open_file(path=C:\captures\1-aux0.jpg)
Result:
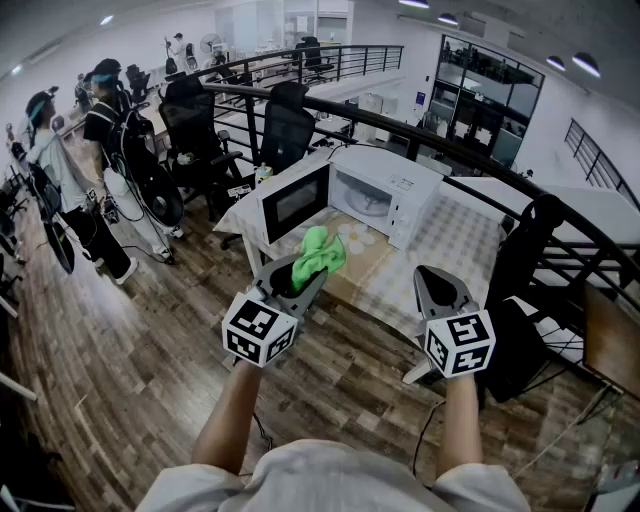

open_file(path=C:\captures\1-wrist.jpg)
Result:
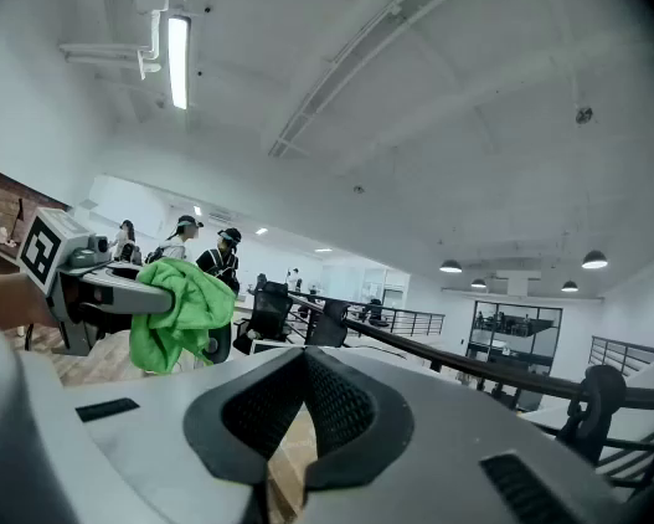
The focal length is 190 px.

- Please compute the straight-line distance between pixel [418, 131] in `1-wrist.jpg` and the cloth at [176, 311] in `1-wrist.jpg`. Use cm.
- Best guess: 332cm.
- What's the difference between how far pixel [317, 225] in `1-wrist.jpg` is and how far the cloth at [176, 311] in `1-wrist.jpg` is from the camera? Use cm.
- 385cm behind.
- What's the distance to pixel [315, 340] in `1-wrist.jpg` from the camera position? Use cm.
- Pixel [315, 340] in `1-wrist.jpg` sits about 156cm away.
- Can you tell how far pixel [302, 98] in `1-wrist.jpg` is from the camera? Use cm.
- Somewhere near 198cm.
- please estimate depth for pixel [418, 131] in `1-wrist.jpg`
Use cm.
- Somewhere near 233cm.
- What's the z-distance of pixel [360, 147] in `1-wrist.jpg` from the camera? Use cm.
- It's roughly 292cm from the lens.
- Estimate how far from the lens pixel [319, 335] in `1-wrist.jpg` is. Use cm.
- Pixel [319, 335] in `1-wrist.jpg` sits about 155cm away.
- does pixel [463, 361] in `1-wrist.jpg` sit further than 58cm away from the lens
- Yep.
